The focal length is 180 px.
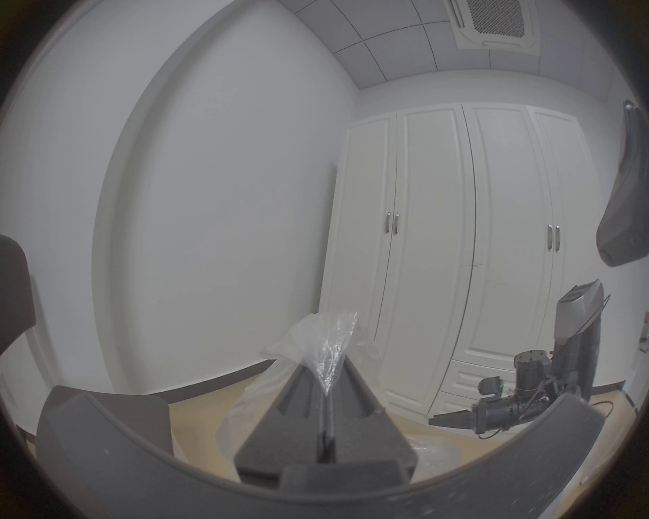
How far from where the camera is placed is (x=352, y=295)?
97.1 centimetres

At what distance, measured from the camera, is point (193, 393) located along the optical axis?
641 mm

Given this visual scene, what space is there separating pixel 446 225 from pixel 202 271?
3.712ft

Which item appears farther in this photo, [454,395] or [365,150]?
[365,150]

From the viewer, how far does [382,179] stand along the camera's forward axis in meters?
0.896

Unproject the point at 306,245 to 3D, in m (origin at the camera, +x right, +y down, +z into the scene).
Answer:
(-0.122, -0.102, 1.227)

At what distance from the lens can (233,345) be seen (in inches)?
33.45

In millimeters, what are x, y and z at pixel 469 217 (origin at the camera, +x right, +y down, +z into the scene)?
(656, -195, 637)

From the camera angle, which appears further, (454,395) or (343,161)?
(343,161)

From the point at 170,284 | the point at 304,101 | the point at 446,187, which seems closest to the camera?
the point at 170,284

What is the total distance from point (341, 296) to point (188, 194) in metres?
0.927

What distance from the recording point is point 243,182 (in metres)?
0.787

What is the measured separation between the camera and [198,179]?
61.2 centimetres

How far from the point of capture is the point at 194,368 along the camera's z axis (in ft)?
2.189

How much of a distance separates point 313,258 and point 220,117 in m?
1.050

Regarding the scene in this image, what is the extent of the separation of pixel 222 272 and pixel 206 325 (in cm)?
27.6

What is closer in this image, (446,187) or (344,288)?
(446,187)

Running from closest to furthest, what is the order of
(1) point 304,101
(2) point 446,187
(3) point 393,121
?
(2) point 446,187 → (3) point 393,121 → (1) point 304,101

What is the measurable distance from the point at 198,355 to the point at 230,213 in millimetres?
722

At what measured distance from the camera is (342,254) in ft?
3.369

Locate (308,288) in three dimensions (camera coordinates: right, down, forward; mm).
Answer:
(-120, 214, 1306)

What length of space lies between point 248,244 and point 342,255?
1.740 feet

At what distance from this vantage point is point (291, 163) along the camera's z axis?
3.312 ft
